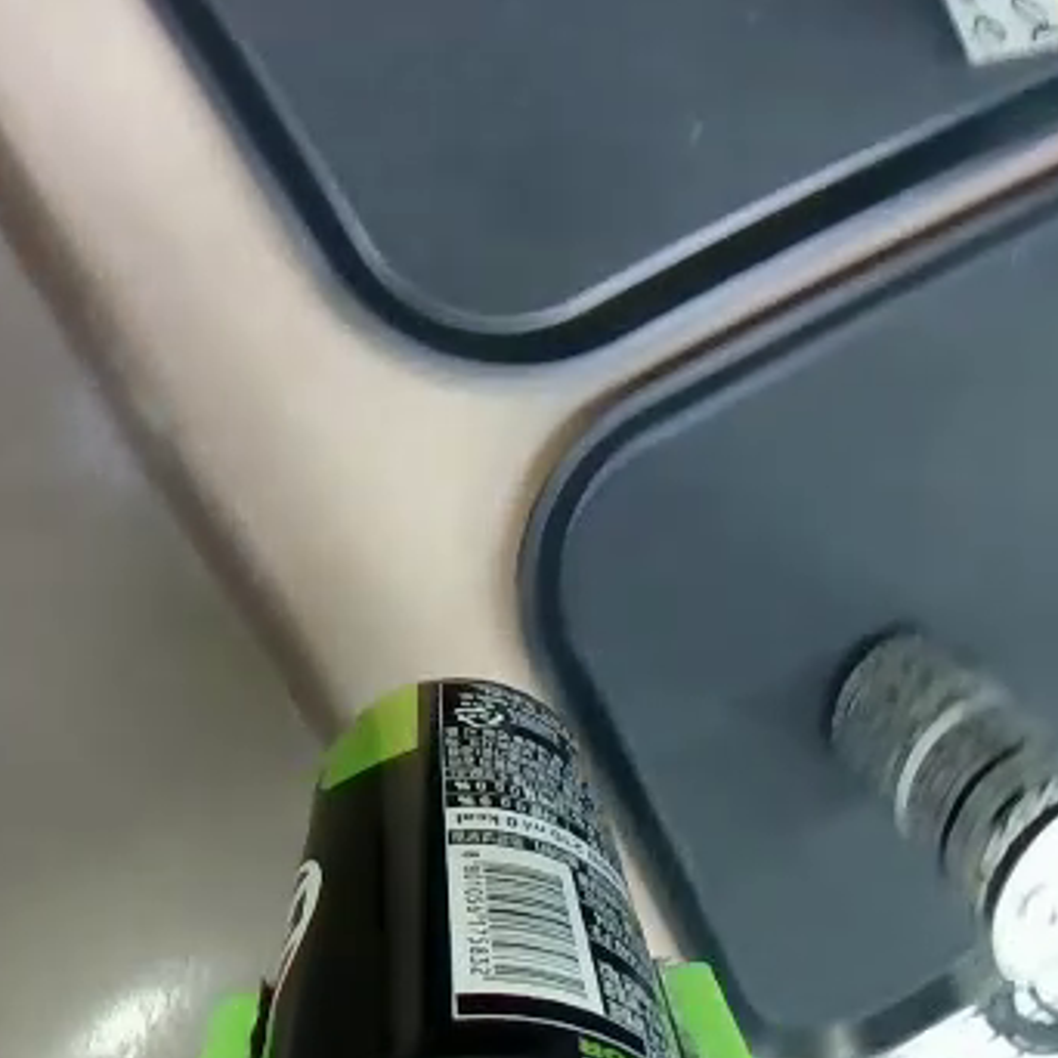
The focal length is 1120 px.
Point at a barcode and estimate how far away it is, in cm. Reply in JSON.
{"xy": [515, 901], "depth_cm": 13.2}
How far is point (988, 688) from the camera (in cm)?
28.0
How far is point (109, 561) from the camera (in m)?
0.303
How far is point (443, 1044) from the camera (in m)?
0.110
